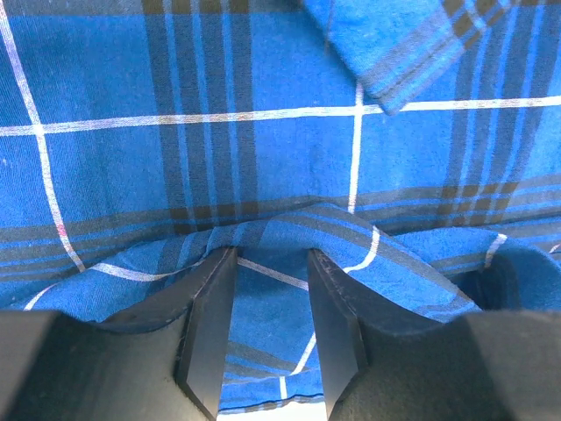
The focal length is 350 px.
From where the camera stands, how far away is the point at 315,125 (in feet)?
0.465

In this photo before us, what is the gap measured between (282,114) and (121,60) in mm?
63

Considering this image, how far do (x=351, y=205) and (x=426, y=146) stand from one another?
0.137ft

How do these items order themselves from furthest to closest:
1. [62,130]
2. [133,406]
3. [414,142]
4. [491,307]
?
[491,307], [414,142], [62,130], [133,406]

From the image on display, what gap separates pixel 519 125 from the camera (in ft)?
0.494

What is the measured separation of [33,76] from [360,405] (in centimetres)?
14.0

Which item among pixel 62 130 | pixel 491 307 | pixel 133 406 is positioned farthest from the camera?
pixel 491 307

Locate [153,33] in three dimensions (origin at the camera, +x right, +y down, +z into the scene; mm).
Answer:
(-43, -65, 122)

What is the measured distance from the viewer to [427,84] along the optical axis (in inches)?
4.88

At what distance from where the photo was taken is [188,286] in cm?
9.7

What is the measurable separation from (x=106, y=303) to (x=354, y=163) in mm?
122

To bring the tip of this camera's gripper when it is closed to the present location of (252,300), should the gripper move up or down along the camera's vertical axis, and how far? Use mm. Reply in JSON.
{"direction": "down", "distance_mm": 21}

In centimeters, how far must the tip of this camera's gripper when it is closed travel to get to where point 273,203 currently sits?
2.3

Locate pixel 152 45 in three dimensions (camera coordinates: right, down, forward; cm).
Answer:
(-4.4, -6.1, 12.4)

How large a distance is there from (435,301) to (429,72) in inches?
4.00

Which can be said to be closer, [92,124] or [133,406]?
[133,406]

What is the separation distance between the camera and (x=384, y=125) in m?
0.145

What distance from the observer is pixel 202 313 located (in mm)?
83

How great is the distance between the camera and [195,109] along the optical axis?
135 mm

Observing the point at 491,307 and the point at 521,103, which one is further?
the point at 491,307

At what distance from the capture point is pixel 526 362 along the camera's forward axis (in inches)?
1.19

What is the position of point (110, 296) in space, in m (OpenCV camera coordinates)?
(-0.069, 0.035, 0.144)

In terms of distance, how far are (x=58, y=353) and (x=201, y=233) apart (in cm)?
11.7

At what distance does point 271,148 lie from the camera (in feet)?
0.472

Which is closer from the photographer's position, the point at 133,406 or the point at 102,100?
the point at 133,406

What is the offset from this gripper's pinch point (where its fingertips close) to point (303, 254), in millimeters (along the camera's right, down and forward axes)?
(14, 0, -1)

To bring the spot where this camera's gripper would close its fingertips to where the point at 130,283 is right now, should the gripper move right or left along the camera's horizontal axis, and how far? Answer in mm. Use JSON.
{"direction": "left", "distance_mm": 59}
